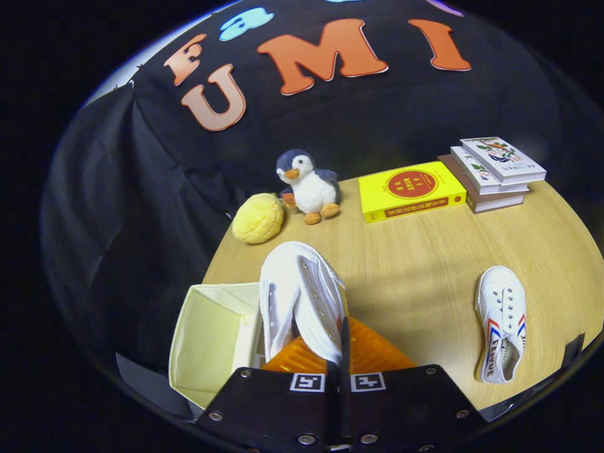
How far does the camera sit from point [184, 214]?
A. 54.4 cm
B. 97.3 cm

B

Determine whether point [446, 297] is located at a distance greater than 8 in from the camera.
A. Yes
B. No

A

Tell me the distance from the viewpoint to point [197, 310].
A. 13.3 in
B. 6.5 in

A

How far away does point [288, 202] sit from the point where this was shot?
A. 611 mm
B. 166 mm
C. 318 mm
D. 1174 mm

A

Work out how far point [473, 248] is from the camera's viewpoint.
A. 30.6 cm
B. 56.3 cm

A

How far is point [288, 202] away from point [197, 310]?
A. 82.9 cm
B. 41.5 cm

B

